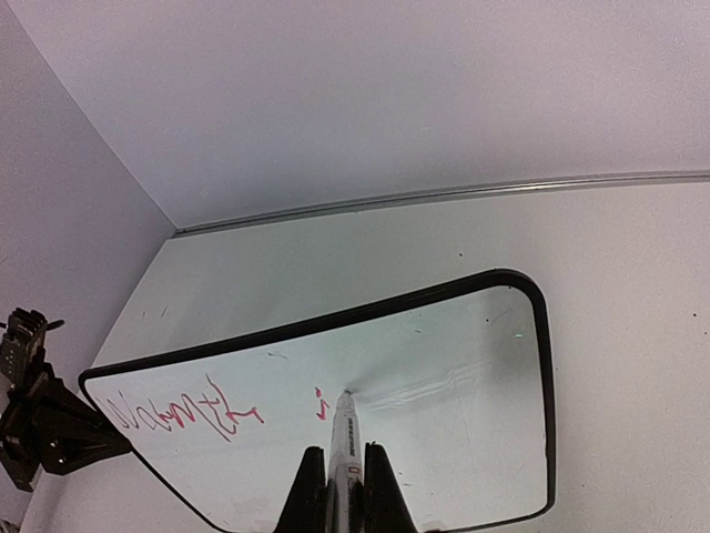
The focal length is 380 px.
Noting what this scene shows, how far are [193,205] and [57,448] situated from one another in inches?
23.70

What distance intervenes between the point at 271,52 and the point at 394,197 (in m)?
0.277

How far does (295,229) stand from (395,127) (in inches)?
8.95

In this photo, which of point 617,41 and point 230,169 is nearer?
point 617,41

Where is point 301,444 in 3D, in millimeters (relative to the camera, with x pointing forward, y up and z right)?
(202, -101, -26)

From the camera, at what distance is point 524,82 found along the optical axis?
1.270 feet

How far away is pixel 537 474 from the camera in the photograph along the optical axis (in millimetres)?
194

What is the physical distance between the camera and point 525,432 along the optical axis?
0.586 ft

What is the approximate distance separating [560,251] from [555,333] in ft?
0.344

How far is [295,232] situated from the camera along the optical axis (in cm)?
60.1

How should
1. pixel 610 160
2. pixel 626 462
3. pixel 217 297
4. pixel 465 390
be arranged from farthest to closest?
pixel 217 297 → pixel 610 160 → pixel 626 462 → pixel 465 390

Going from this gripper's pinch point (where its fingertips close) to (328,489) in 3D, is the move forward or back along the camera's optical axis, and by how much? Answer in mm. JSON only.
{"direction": "back", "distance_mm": 17}

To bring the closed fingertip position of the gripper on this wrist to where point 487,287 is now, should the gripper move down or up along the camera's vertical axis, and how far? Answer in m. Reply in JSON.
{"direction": "up", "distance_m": 0.044}

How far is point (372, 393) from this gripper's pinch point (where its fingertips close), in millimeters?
83

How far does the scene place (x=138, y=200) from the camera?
2.431ft

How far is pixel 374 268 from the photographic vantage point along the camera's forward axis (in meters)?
0.480

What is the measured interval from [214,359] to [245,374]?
0.69 inches

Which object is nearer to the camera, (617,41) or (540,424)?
(540,424)

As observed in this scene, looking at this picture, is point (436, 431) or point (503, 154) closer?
point (436, 431)

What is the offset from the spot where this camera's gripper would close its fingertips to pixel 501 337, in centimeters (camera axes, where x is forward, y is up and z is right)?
(5.9, 2.2, 6.4)

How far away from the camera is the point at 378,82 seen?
446 mm

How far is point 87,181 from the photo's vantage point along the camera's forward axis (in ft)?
2.064

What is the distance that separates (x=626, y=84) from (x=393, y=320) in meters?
0.434

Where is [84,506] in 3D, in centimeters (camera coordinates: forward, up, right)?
(38.6, -34.6, -37.9)

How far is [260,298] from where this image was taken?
530 millimetres

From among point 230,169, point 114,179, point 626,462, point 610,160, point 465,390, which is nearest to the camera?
point 465,390

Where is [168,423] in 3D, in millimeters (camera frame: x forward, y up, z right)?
(218, -102, -117)
